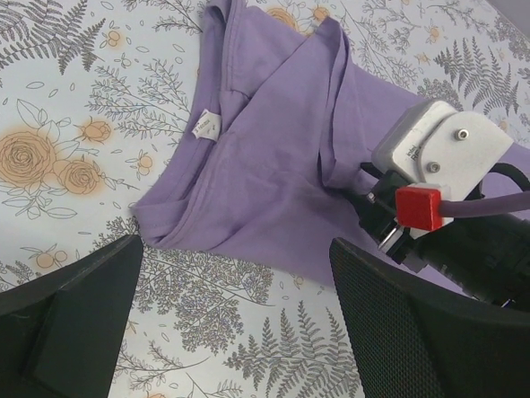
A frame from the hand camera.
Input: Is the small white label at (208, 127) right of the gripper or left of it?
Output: left
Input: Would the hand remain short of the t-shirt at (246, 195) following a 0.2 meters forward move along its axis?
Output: no
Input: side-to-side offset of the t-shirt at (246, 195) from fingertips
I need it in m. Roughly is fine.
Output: right by 0.01 meters
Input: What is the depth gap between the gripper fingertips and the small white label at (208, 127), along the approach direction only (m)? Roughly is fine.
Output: 0.16 meters
